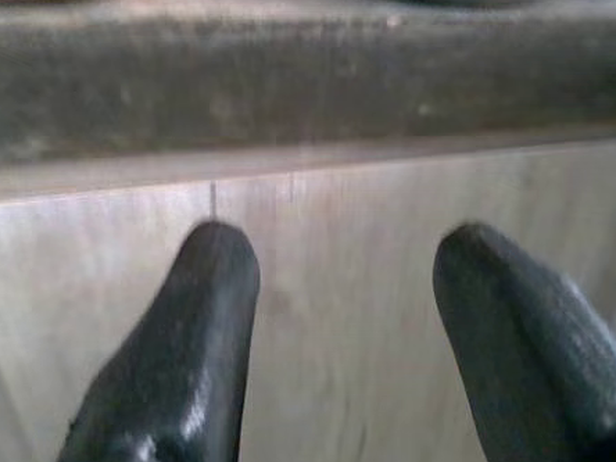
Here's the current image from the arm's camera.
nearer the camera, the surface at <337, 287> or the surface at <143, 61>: surface at <143, 61>
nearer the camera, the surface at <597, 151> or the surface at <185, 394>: surface at <185, 394>
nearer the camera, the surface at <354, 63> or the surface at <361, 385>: surface at <354, 63>
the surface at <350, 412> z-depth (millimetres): 511
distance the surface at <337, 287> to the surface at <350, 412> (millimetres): 148
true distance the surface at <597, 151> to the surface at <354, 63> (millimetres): 208
